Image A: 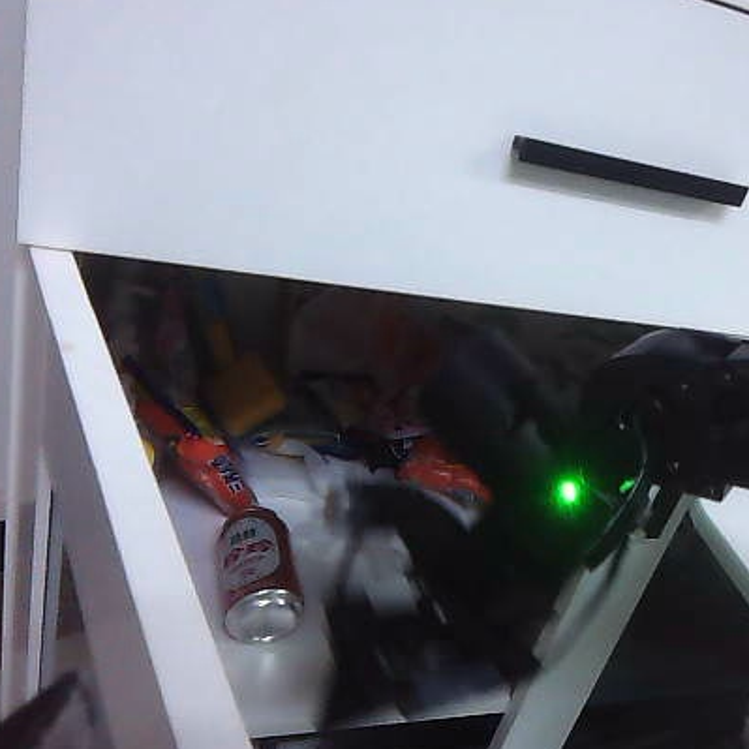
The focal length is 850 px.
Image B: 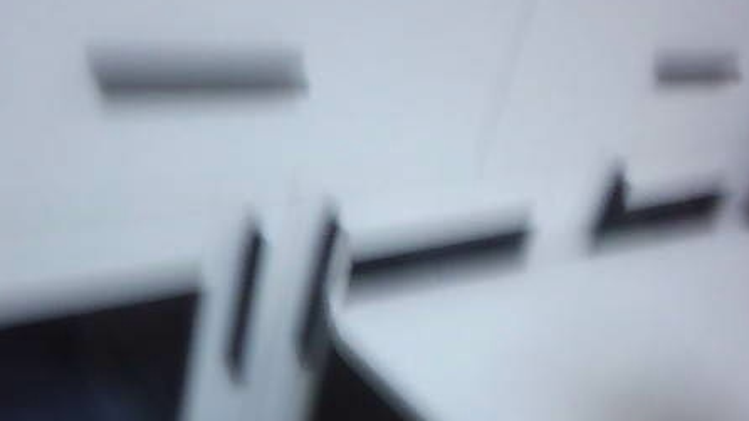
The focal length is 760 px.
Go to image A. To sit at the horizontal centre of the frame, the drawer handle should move left.
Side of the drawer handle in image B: left.
